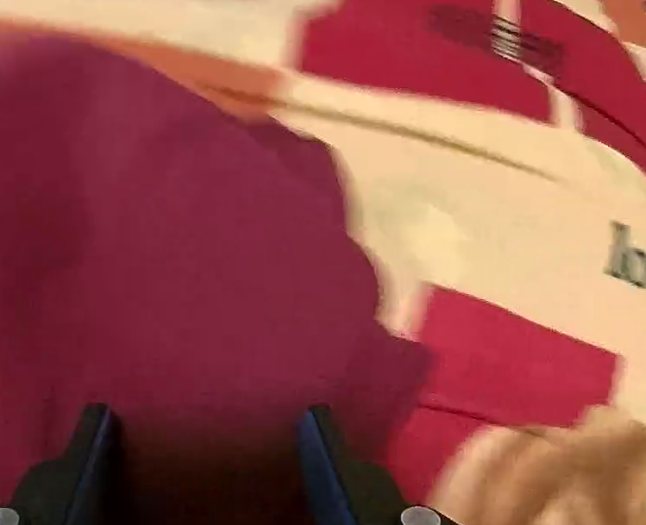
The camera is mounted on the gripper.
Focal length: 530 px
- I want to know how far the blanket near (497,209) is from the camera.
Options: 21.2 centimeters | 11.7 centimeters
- 21.2 centimeters
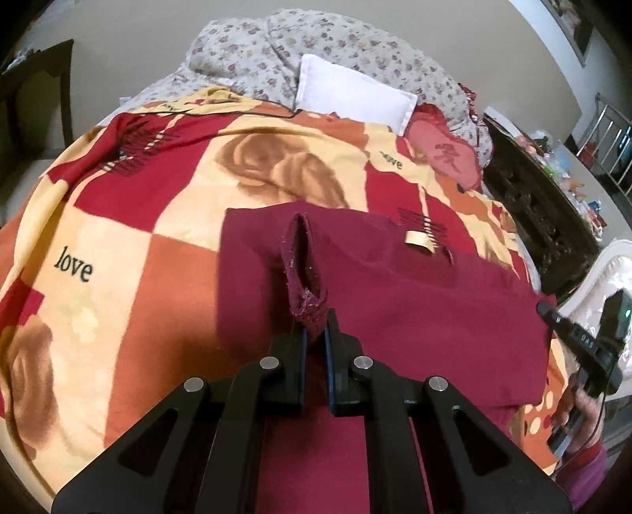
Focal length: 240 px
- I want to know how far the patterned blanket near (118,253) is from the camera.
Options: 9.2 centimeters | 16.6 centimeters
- 16.6 centimeters
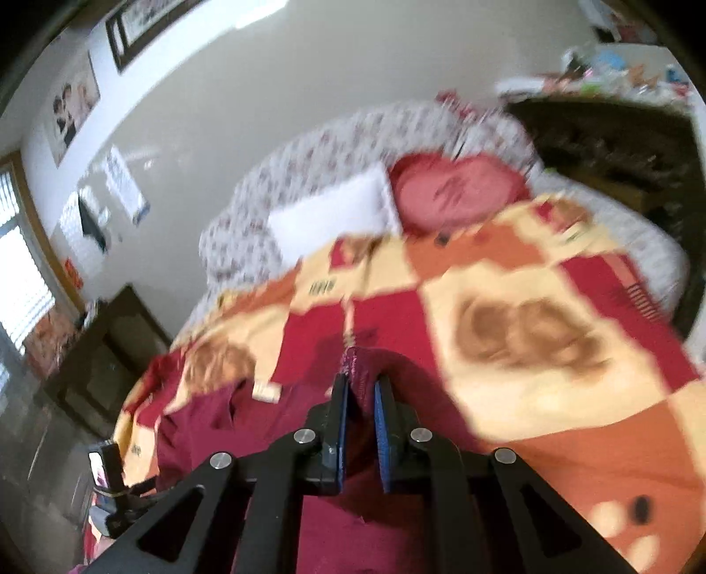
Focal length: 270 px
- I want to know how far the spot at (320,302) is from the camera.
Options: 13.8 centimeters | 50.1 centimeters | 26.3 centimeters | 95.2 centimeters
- 50.1 centimeters
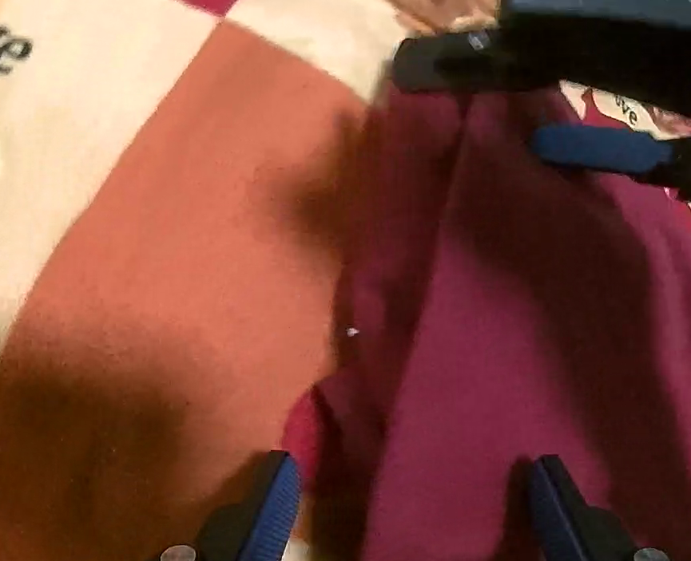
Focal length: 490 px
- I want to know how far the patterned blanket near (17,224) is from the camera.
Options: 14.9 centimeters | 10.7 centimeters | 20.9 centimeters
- 10.7 centimeters
